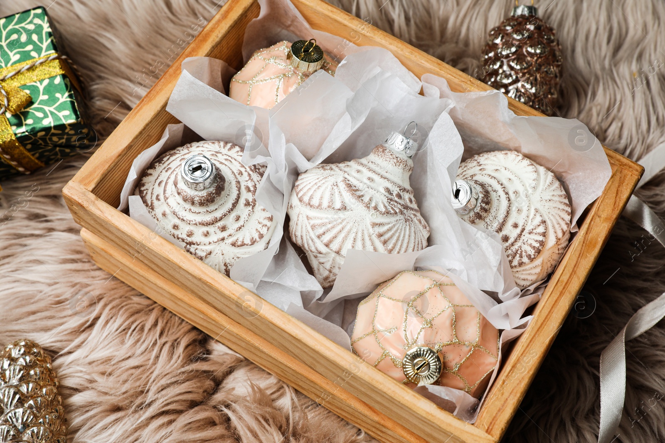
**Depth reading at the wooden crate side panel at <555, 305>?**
457 mm

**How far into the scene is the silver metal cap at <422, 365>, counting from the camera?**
434 mm

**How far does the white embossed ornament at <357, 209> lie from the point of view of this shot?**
466 mm

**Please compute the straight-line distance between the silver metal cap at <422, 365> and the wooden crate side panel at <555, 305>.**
85 mm

